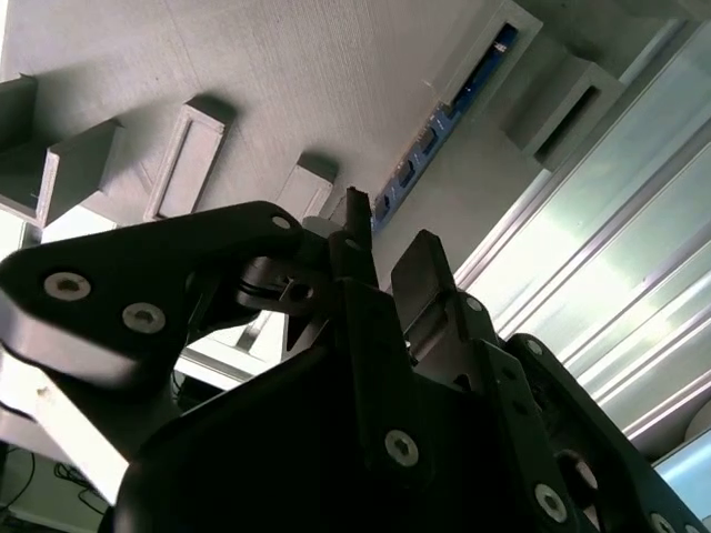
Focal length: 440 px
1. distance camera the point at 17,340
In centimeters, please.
The camera is separated from the point at 17,340 by 6.3 cm.
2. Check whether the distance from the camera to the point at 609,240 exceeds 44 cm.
No.
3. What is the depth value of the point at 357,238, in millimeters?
From the viewpoint of this photo, the point at 357,238 is 121 mm away.
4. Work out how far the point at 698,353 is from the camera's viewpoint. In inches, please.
In camera coordinates, the point at 698,353 has a depth of 9.4 in.
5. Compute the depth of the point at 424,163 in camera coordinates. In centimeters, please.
In camera coordinates, the point at 424,163 has a depth of 16.0 cm.
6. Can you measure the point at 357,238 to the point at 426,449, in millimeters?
The distance from the point at 357,238 to the point at 426,449 is 66 mm.
